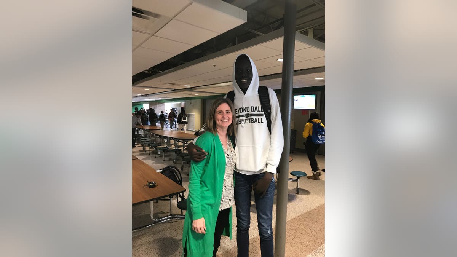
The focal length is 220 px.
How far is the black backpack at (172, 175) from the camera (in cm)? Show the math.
Endpoints: (161, 169), (182, 182)
Physical size ≈ 34.9 cm
Apparent size = √((182 - 161)² + (182 - 169)²) = 25 px
Depth = focal length × physical size / apparent size = 220 × 34.9 / 25 = 307.1 cm
